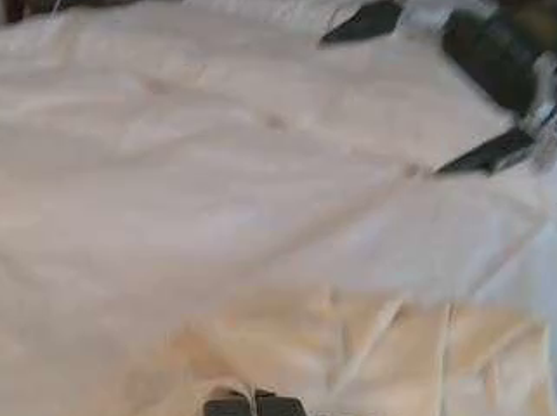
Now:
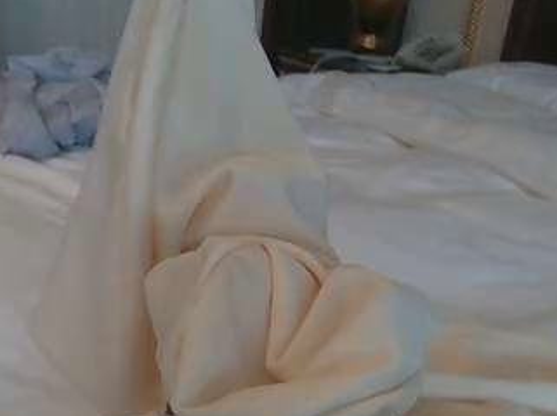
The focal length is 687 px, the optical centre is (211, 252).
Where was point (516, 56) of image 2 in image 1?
out of view
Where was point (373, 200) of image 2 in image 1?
[122, 158]
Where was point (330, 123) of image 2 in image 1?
[76, 73]
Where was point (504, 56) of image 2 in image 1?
out of view
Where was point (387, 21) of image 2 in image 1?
out of view
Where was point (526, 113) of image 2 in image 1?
[259, 35]
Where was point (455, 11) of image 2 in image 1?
out of view
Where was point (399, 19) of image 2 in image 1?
out of view
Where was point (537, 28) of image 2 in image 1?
out of view
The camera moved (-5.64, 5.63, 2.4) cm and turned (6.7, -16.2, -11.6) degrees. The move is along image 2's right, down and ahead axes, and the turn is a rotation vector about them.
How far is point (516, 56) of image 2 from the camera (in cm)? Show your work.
In image 1: out of view, so can't triangulate
Depth ≈ 225.7 cm
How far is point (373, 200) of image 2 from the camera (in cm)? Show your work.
In image 1: (122, 158)
Lens distortion: small
Corrected for the turn = (122, 158) rotated by (-6.7, 16.2, 11.6) degrees = (329, 242)
Disparity in x = 329 − 373 = -44 px
Pixels from centre = 329 − 211 = 118 px
Depth = (focal length × move right − pixels from centre × move ahead) ÷ disparity = (687 × (-5.64) − 118 × 2.4) ÷ (-44) = (-3874.68 − 283.2) ÷ (-44) = -4157.88 ÷ (-44) = 94.5 cm
